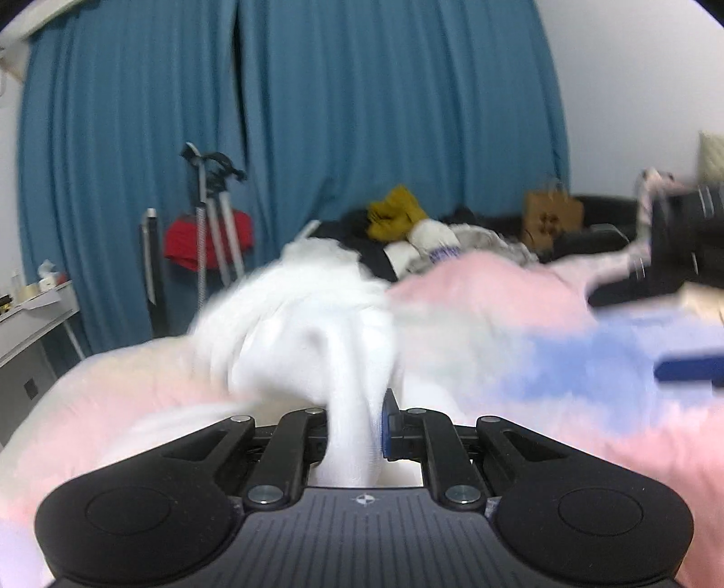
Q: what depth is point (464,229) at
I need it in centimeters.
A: around 104.1 centimeters
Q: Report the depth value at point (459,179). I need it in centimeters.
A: around 145.9 centimeters
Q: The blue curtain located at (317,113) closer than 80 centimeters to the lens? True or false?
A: false
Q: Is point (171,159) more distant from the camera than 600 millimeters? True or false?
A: true
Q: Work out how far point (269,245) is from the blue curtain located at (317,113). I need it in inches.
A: around 25.0 inches
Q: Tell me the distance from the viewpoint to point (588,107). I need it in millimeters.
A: around 1210 millimeters
